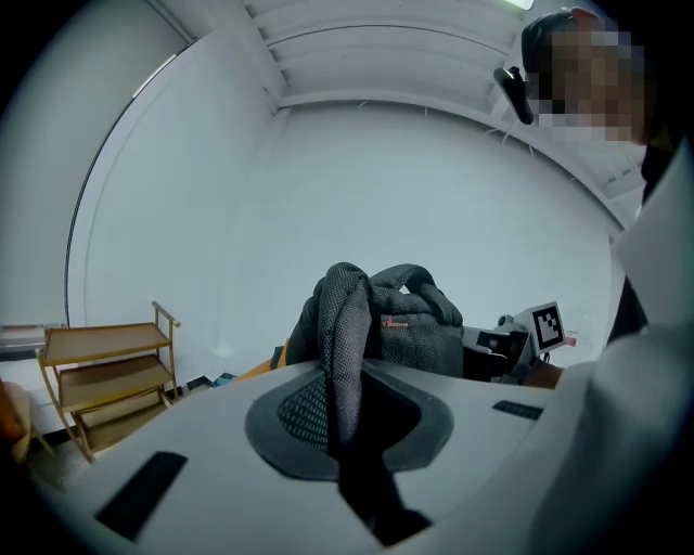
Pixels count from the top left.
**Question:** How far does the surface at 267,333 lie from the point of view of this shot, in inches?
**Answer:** The surface at 267,333 sits about 42.2 inches away.

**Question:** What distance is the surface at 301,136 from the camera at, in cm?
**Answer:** It's roughly 111.7 centimeters from the lens.

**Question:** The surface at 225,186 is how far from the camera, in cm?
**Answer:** It's about 93.9 centimeters away.

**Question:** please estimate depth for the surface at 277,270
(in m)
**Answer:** Its depth is about 1.087 meters.

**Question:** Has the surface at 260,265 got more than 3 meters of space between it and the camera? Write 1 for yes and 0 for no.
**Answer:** 0

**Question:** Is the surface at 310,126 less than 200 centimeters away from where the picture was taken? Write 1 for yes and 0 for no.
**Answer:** 1

